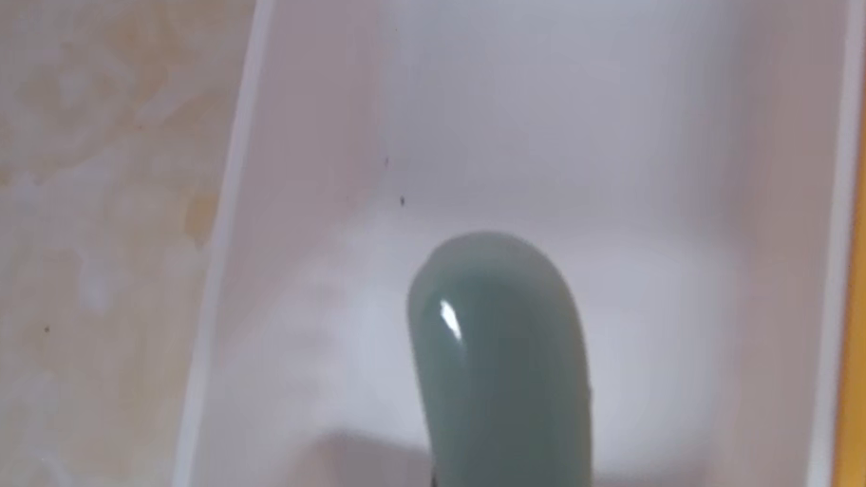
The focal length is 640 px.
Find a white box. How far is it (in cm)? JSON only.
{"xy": [243, 143], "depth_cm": 17.6}
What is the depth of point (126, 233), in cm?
25.4
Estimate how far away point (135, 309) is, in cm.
25.0
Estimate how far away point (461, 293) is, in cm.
7.4
